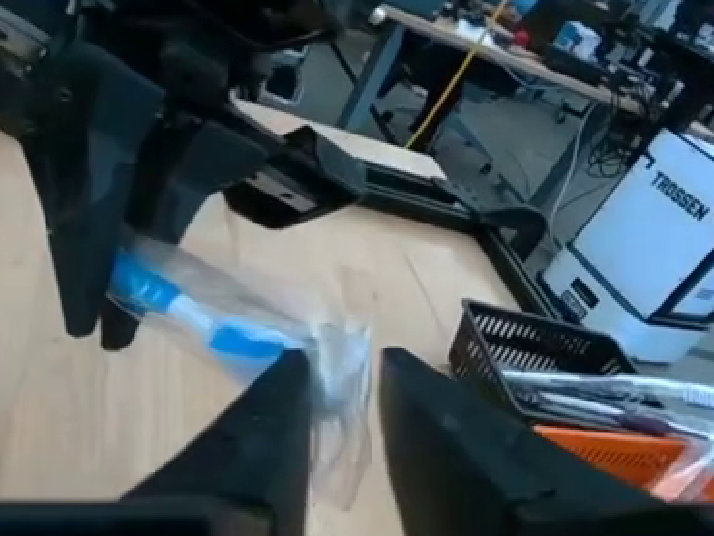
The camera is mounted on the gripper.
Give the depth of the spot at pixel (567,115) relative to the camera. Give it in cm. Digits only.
409.7
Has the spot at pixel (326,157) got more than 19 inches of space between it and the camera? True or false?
False.
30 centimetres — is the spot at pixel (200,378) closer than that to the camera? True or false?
False.
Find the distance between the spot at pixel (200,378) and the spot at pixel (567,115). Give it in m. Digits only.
4.104
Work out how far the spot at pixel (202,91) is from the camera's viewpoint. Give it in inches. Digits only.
8.0
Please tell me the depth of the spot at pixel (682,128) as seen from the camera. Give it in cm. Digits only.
247.3
